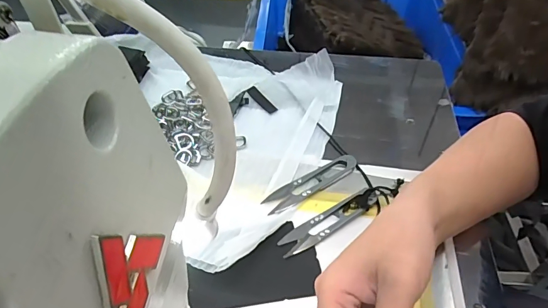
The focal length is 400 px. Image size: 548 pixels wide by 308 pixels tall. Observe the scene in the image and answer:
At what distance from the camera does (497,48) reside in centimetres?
52.5

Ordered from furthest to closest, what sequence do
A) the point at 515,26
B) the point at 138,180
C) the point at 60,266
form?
1. the point at 515,26
2. the point at 138,180
3. the point at 60,266

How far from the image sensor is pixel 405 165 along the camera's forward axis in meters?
0.40

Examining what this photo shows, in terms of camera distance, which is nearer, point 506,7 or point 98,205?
point 98,205

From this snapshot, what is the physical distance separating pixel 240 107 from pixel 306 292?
223mm

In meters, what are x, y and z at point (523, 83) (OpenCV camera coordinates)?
(0.329, -0.093, 0.522)

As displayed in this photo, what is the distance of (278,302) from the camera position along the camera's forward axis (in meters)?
0.31

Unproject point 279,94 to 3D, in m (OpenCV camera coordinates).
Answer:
(0.006, -0.070, 0.466)

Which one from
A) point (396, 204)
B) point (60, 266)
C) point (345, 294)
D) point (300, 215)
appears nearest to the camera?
point (60, 266)

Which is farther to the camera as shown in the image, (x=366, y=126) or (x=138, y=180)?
(x=366, y=126)

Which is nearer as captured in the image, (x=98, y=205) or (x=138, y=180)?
(x=98, y=205)

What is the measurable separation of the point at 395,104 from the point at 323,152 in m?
0.12

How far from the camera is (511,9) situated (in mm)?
530

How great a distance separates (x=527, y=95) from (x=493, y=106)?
43 millimetres

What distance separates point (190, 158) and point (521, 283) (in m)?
0.91

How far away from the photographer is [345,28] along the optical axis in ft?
2.51

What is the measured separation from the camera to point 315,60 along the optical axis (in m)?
0.42

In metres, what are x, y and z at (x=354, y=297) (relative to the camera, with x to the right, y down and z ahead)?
(0.046, 0.082, 0.226)

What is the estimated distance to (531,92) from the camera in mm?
527

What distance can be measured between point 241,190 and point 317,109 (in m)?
0.14

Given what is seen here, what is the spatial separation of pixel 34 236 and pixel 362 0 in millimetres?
923

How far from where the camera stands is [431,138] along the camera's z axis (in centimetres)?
43.1

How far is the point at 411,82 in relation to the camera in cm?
48.8
